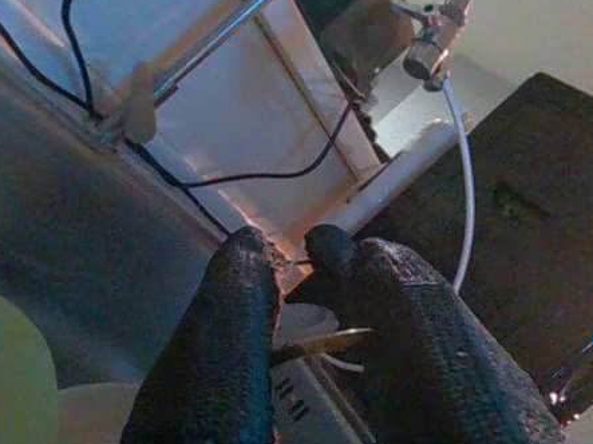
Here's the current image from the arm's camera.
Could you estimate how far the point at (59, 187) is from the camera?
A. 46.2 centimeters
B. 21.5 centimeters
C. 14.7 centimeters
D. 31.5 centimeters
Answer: A
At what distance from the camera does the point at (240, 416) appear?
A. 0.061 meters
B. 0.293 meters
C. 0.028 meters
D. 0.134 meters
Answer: A
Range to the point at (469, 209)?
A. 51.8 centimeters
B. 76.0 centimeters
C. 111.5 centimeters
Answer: A
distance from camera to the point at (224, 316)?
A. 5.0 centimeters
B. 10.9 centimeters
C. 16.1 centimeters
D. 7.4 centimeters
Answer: D
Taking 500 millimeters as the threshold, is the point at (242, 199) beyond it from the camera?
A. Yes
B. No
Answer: A
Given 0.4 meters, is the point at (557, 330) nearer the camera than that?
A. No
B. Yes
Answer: A
